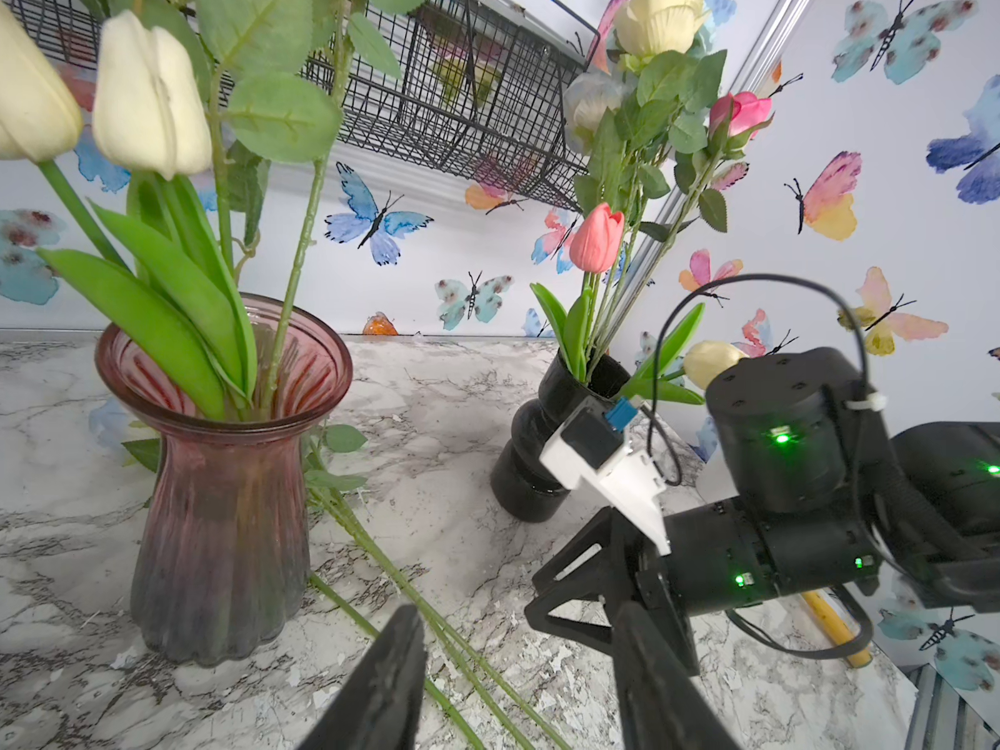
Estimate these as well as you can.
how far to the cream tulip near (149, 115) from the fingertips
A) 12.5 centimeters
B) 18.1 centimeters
B

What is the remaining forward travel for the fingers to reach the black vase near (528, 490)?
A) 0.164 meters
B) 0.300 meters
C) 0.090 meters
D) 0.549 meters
B

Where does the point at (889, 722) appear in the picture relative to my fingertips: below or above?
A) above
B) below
B

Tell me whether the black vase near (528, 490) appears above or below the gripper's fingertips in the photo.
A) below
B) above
B

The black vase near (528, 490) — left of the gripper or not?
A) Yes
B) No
B

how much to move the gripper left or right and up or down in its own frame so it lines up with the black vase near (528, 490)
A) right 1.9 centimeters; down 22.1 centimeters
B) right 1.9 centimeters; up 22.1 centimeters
A

